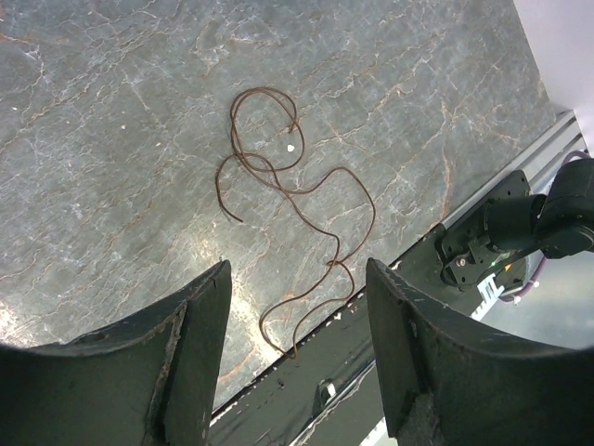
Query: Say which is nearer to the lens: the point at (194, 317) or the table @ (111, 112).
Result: point at (194, 317)
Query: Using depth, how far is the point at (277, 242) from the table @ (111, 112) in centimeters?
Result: 15.9
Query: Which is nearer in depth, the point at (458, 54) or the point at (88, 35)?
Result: point at (88, 35)
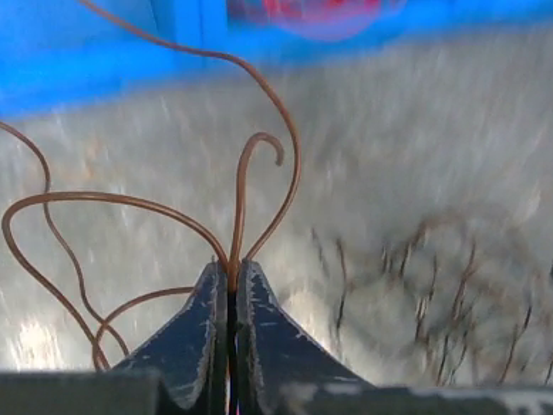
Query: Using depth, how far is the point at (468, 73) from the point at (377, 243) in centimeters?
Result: 12.9
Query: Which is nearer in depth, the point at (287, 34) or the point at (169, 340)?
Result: point at (169, 340)
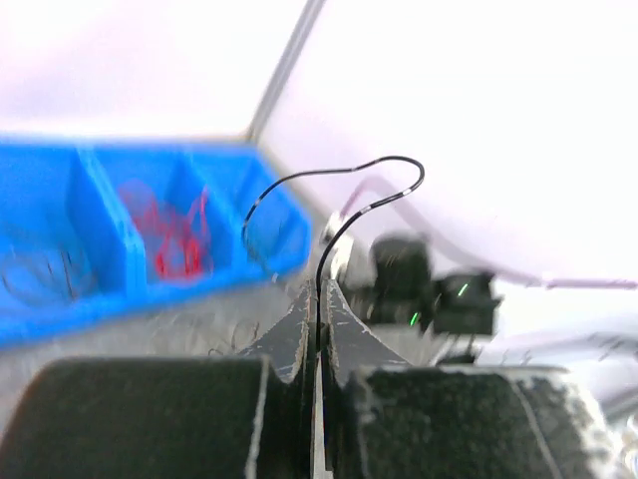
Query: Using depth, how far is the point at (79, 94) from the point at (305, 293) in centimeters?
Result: 73.9
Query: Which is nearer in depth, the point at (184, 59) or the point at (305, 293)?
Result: point at (305, 293)
